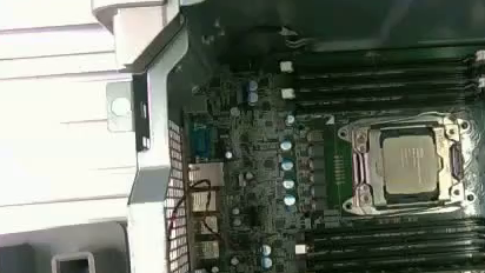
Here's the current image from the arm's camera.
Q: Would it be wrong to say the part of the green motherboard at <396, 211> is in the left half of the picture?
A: yes
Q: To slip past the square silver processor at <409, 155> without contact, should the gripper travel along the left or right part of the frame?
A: left
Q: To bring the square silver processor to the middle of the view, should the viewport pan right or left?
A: right
